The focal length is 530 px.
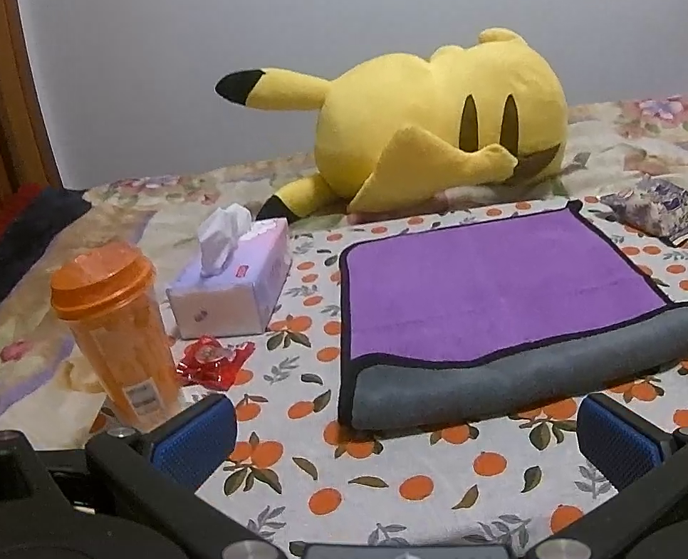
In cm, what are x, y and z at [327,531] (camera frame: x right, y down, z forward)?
(-1.3, 14.8, 28.8)

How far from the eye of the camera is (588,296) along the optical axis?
17.59 inches

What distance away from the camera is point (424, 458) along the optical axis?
327mm

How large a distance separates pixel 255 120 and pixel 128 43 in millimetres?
563

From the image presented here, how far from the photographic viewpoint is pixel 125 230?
0.837 metres

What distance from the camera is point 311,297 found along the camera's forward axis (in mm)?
550

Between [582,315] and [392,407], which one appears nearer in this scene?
[392,407]

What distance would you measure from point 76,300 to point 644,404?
0.398 metres

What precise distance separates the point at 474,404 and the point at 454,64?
1.884 ft

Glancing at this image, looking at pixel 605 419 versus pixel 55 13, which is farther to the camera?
pixel 55 13

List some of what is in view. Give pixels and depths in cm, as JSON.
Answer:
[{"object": "folded towel", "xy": [498, 310], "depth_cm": 45.6}]

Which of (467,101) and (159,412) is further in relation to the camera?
(467,101)

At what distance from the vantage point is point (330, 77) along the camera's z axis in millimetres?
1724

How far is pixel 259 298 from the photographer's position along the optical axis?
1.609ft

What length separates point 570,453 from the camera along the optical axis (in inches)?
11.83

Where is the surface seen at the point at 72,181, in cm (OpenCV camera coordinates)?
(-109.1, -38.1, 189.3)

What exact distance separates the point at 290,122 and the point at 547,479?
5.512 feet

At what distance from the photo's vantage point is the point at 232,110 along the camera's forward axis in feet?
5.827
